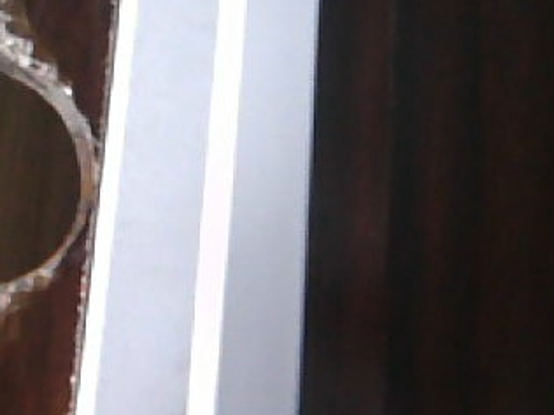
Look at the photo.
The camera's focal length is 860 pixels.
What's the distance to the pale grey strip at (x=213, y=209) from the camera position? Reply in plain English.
About 10.5 cm.
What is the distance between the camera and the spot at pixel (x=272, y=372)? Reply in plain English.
Depth: 10.0 cm.
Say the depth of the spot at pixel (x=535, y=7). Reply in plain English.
It's roughly 29.0 cm from the lens.
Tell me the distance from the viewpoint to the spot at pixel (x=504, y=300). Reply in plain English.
25.0 cm, roughly.
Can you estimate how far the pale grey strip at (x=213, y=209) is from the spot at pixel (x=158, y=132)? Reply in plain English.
I'd say 5.5 cm.
